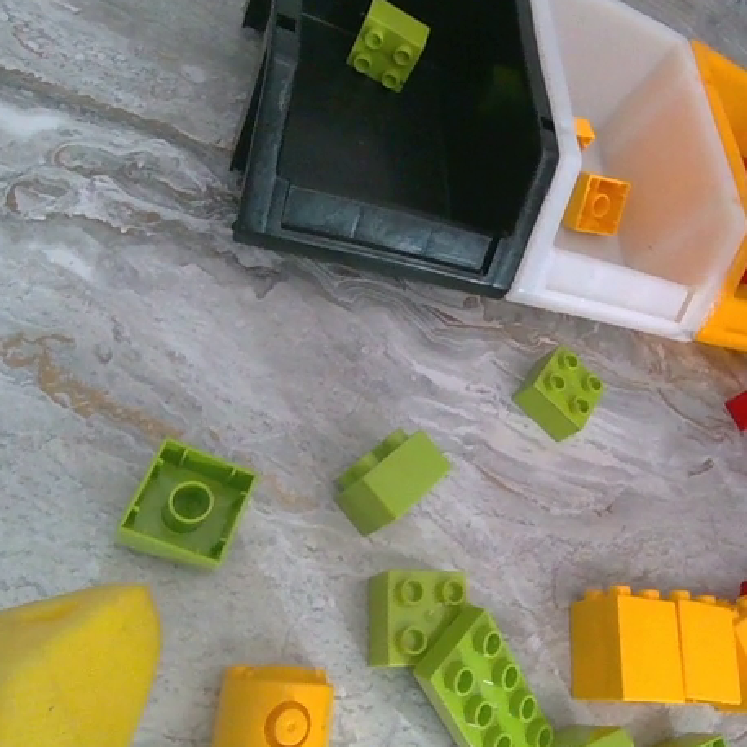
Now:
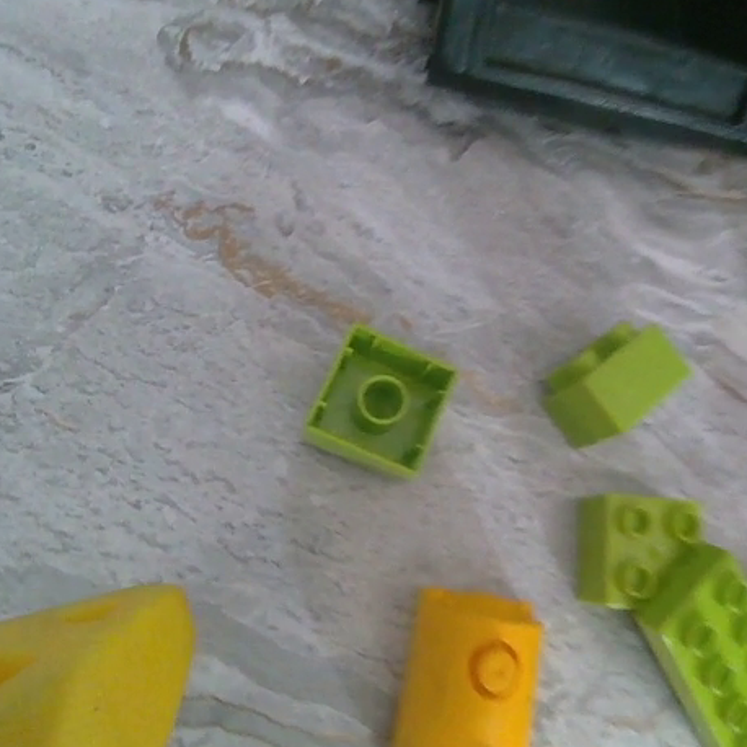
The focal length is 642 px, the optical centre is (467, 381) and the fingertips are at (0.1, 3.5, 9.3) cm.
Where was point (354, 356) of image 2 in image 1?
[165, 466]
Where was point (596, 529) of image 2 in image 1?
[380, 602]
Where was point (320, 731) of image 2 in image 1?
out of view
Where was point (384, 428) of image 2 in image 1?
[192, 526]
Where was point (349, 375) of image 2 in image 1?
[160, 483]
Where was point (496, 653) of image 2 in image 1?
[290, 712]
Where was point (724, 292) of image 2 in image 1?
[488, 402]
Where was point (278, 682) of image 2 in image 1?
out of view
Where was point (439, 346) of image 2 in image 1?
[244, 454]
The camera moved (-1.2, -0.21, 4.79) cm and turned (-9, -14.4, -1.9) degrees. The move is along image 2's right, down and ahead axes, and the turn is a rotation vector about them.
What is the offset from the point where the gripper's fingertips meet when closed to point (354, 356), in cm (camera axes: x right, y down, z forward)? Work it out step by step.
In image 1: (165, 466)
Lens distortion: small
Without the rotation = (165, 466) rotated by (9, 14.4, 1.9) degrees = (345, 355)
Disparity in x = 345 − 354 = -9 px, too small to triangulate
Estimated depth ≈ 17.7 cm
Right of the camera = (x − centre x) × depth ÷ focal length = (354 − 467) × 17.7 ÷ 642 = -3.1 cm
Down from the camera = (y − centre y) × depth ÷ focal length = (356 − 381) × 17.7 ÷ 642 = -0.7 cm
From the fingertips = (right, down, depth) − fingertips = (-3.1, -0.7, 17.7) − (0.1, 3.5, 9.3) = (-3.2, -4.2, 8.4) cm
Between the fingers? no
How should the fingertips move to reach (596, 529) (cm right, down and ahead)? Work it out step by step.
In image 1: (380, 602)
Lens distortion: small
Without the rotation = (380, 602) rotated by (9, 14.4, 1.9) degrees = (537, 493)
Disparity in x = 537 − 596 = -59 px
Pixels from centre = 537 − 467 = 70 px
Depth = (focal length × move right − pixels from centre × move ahead) ÷ disparity = (642 × (-1.2) − 70 × 4.79) ÷ (-59) = (-770.4 − 335.3) ÷ (-59) = -1105.7 ÷ (-59) = 18.7 cm
Right of the camera = (x − centre x) × depth ÷ focal length = (596 − 467) × 18.7 ÷ 642 = 3.8 cm
Down from the camera = (y − centre y) × depth ÷ focal length = (529 − 381) × 18.7 ÷ 642 = 4.3 cm
From the fingertips = (right, down, depth) − fingertips = (3.8, 4.3, 18.7) − (0.1, 3.5, 9.3) = (3.7, 0.8, 9.4) cm
Between the fingers? no
